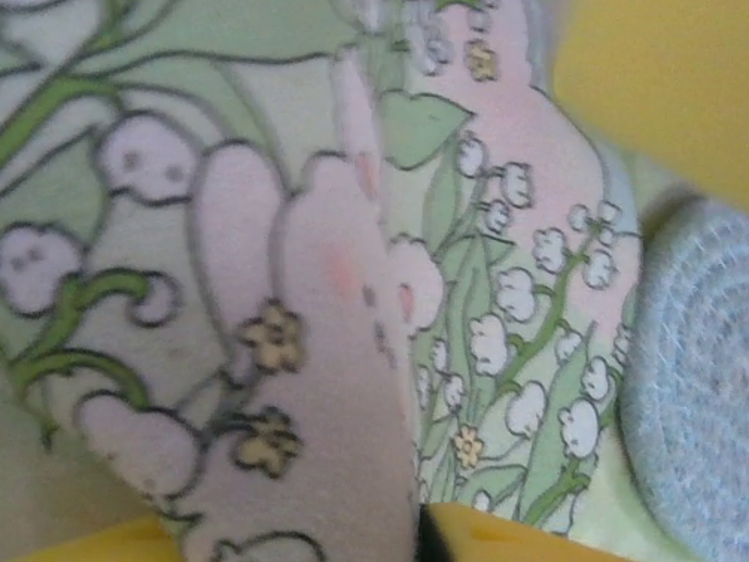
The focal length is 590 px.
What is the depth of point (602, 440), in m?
0.139
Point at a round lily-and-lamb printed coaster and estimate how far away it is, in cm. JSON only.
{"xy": [514, 225], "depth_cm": 12.8}
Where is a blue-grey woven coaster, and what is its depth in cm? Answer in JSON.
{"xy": [709, 382], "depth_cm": 15.4}
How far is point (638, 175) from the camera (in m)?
0.154
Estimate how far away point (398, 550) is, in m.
0.067
